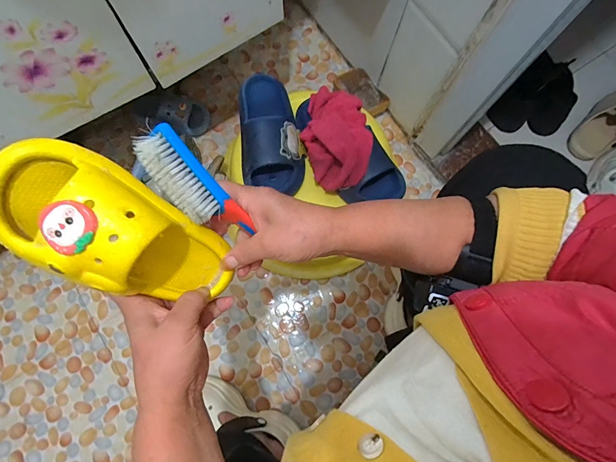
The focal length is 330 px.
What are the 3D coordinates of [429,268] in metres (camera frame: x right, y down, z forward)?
(0.112, 0.035, 0.304)

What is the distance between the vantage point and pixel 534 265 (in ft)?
0.891

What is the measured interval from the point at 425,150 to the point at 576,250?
0.622 meters

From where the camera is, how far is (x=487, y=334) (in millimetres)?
194

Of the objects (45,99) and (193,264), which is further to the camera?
(45,99)

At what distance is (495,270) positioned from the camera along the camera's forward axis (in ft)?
0.943

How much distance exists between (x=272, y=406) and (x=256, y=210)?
57.2cm

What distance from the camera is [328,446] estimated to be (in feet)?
0.694

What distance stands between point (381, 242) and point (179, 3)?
1.557 feet

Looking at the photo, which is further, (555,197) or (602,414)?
(555,197)

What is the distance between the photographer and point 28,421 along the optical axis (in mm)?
687

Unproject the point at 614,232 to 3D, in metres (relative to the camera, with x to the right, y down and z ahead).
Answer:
(0.211, 0.001, 0.227)

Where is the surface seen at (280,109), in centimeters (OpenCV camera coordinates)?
(-5.4, -24.0, 65.0)

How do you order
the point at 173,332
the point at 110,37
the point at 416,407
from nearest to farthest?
the point at 416,407
the point at 173,332
the point at 110,37

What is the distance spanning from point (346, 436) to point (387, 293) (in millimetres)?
596

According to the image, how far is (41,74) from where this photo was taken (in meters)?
0.469

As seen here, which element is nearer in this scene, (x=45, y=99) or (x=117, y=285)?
(x=117, y=285)

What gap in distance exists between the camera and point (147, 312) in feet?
0.938

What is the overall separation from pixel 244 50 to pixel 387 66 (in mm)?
405

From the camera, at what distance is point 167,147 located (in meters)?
0.267

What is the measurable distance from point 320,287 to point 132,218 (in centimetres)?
58.4

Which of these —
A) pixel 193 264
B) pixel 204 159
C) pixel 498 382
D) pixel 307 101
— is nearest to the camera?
pixel 498 382

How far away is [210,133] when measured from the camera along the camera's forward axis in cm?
86.2
